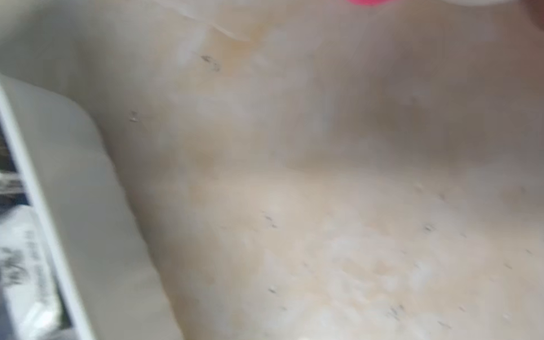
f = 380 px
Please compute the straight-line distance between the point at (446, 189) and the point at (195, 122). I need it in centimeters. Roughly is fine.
Around 13 cm, point to point.
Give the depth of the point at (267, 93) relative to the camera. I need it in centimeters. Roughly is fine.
Close to 19 cm.
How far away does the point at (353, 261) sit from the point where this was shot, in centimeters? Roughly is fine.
Approximately 18 cm.
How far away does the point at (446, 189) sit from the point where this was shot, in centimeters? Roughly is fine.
Approximately 17 cm.
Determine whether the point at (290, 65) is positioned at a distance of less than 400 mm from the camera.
yes
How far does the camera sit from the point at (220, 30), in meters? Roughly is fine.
It's roughly 0.20 m from the lens.
